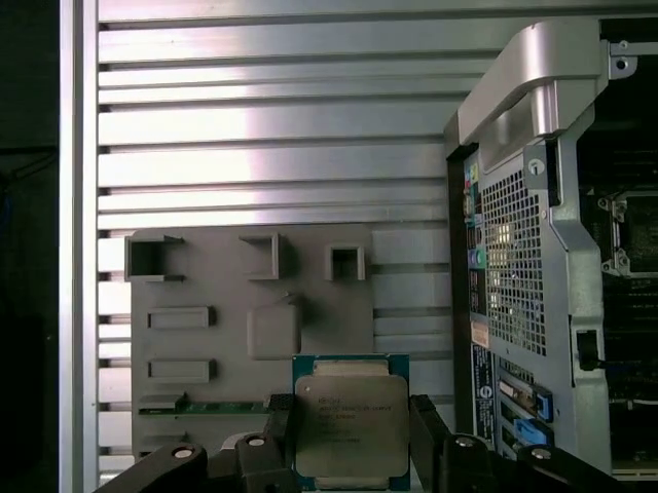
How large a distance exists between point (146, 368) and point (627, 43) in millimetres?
401

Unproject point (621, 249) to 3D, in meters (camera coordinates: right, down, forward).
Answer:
(0.253, -0.001, 0.347)

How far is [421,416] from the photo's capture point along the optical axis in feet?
0.440

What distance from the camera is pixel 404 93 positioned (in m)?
0.379

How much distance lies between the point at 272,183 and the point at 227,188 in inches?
1.67

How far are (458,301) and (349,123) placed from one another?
0.618ft

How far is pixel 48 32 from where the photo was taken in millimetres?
1274

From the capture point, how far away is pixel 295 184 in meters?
0.378

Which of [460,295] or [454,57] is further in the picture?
[454,57]

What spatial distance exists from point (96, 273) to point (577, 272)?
383 mm

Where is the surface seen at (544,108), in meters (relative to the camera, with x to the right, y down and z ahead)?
(0.115, -0.075, 0.213)

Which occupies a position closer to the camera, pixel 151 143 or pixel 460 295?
pixel 460 295

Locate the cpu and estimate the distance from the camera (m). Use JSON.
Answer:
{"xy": [352, 425], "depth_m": 0.151}

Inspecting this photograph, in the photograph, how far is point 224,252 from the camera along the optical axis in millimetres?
370

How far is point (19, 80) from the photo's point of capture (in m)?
1.270

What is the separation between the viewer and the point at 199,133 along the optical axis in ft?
1.249

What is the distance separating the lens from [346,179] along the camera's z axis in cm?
37.7
